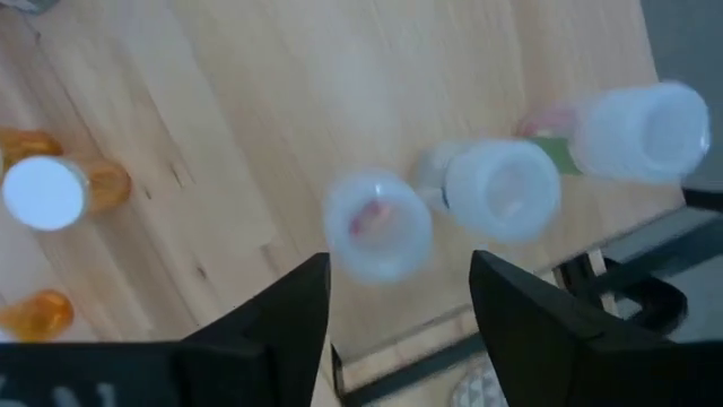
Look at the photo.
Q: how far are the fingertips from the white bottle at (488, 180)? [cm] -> approx 4.1 cm
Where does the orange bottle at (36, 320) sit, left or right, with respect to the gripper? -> Easy: left.
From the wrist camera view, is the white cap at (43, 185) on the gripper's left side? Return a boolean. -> true
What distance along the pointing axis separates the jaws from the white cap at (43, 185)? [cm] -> About 11.7 cm along the axis.
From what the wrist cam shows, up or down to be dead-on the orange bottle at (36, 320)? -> Move down in the image.
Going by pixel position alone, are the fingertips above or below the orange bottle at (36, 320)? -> In the photo, the fingertips are above the orange bottle at (36, 320).
